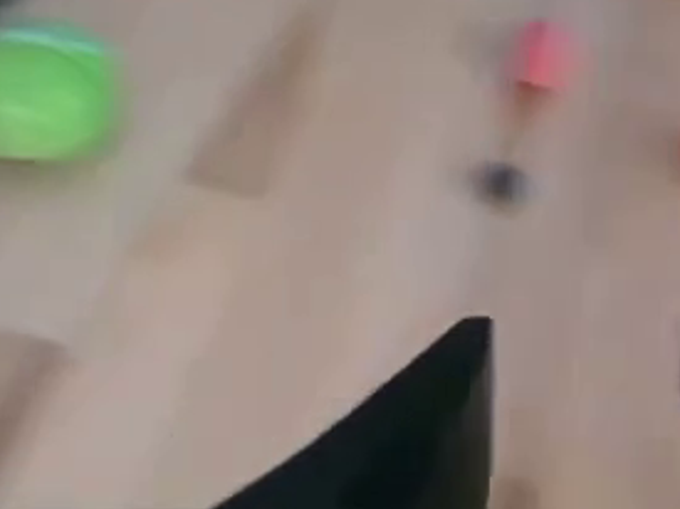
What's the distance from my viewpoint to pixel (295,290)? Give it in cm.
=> 30.0 centimeters
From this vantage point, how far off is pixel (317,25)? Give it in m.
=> 0.355 meters
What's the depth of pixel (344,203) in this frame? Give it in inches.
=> 12.4 inches
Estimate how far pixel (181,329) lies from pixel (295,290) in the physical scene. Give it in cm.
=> 4.0 centimeters
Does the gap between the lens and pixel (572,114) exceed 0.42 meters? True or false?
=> False
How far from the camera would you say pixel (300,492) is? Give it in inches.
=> 2.6 inches
